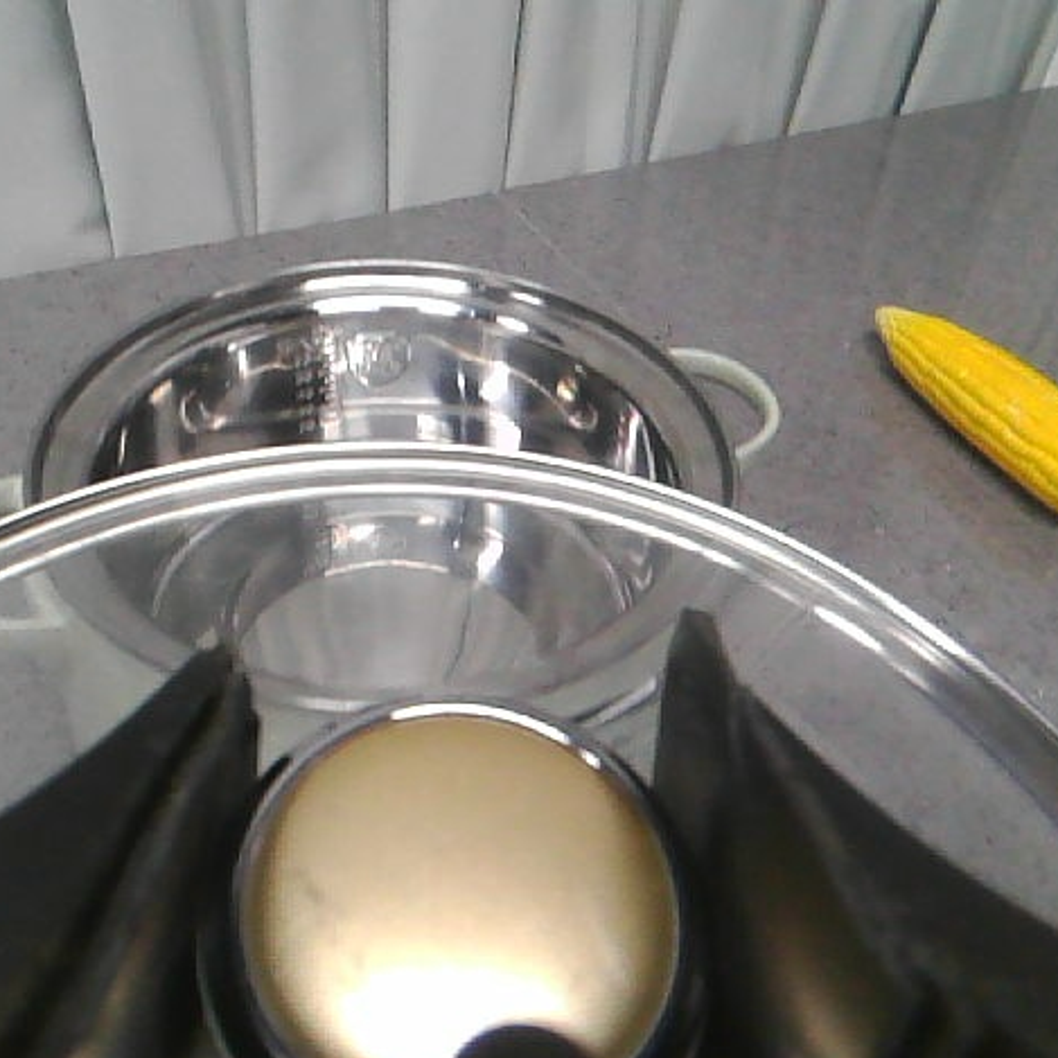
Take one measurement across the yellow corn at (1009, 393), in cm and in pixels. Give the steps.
Actual span ≈ 5.0 cm
Edge pixels: (972, 443), (1030, 366)
Span in the image = √((1030 - 972)² + (443 - 366)²) = 96 px
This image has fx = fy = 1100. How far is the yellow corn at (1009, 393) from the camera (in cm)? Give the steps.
Distance = focal length · actual span / span in the image = 1100 · 5.0 / 96 = 57.3 cm
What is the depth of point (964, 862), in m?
0.354
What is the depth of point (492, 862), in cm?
9.6
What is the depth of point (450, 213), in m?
0.785
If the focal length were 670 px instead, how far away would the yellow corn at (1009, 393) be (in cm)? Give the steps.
Distance = focal length · actual span / span in the image = 670 · 5.0 / 96 = 34.9 cm
